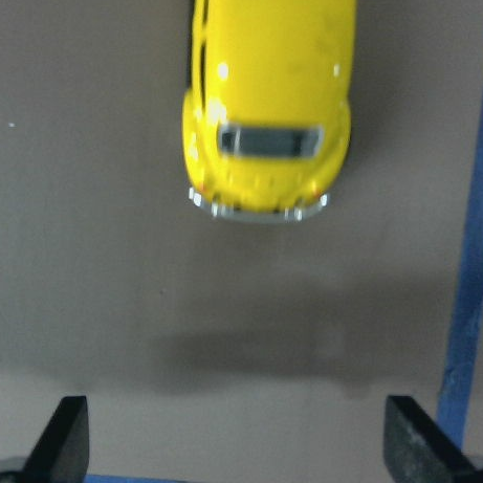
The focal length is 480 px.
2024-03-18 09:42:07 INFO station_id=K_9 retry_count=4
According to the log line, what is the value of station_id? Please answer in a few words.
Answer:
K_9
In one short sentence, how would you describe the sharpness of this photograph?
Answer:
The image is somewhat blurry and lacks fine detail.
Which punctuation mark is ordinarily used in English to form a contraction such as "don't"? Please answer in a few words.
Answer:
The apostrophe
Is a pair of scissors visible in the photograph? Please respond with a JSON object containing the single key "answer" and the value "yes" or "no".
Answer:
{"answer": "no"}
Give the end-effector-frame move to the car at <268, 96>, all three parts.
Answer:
right by 5 millimetres; up by 95 millimetres; back by 34 millimetres
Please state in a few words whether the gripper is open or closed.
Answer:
The gripper is open.
